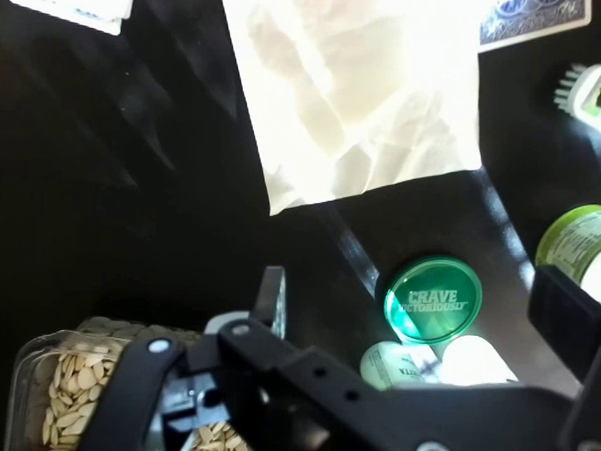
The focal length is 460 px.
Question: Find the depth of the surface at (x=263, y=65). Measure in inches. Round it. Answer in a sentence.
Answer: It's 12 inches away.

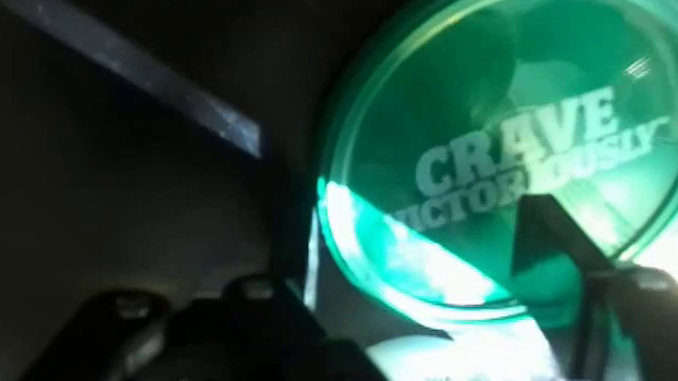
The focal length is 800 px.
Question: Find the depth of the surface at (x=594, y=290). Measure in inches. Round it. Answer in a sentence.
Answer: It's 6 inches away.

